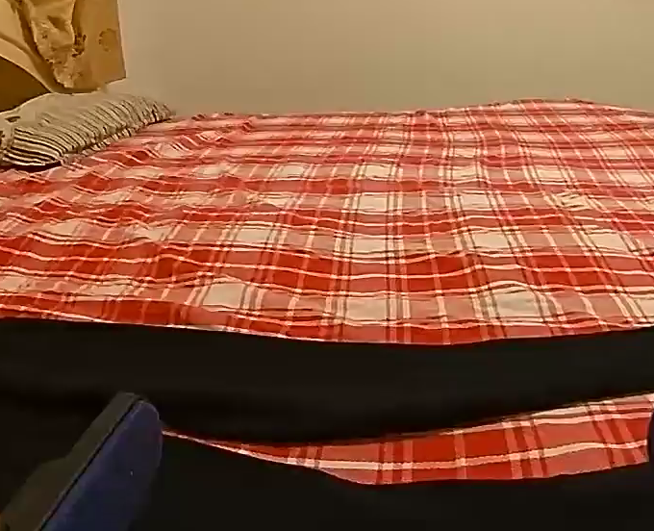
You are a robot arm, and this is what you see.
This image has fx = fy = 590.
Straight-line distance, the spot at pixel (115, 126) to the spot at pixel (436, 47), in metres? Digits only. 1.40
Answer this for the image: the spot at pixel (501, 238) closer to the camera than the spot at pixel (115, 126)? Yes.
What's nearer the camera in this picture, the spot at pixel (473, 312) or the spot at pixel (364, 433)? spot at pixel (364, 433)
Relative to the camera, is the spot at pixel (220, 118) nearer than the spot at pixel (558, 119)? No.
How far is it from the spot at pixel (473, 312) over to the spot at pixel (220, 118), in metres? Digits only. 1.26
Find the real distance, not the image one, between the spot at pixel (558, 119) and the spot at pixel (364, 433). (in metres) Digits only. 1.25
